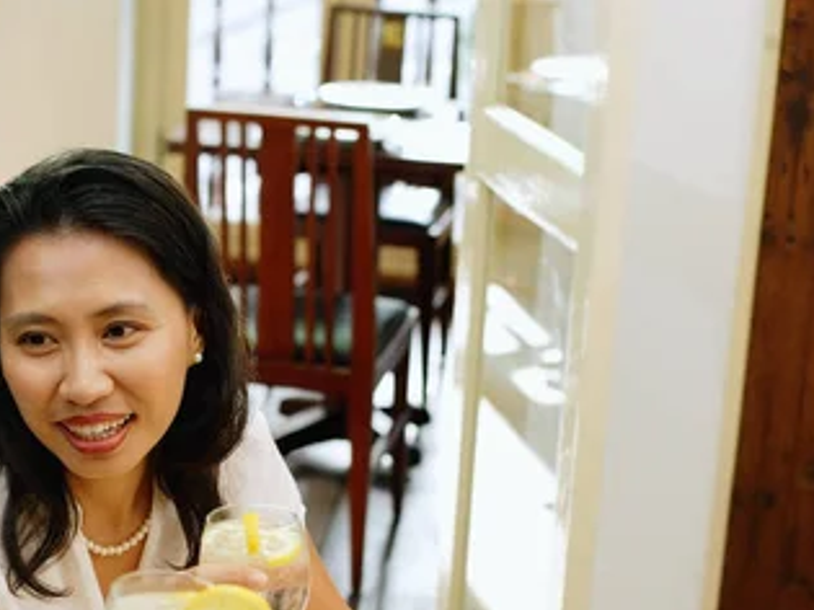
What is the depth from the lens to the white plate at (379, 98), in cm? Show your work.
Edge pixels: (317, 91), (441, 103)
True size across the view ≈ 34.5 cm
Apparent size = √((441 - 317)² + (103 - 91)²) = 125 px
Focal length ≈ 1950 px
Depth = focal length · true size / apparent size = 1950 · 34.5 / 125 = 538.2 cm
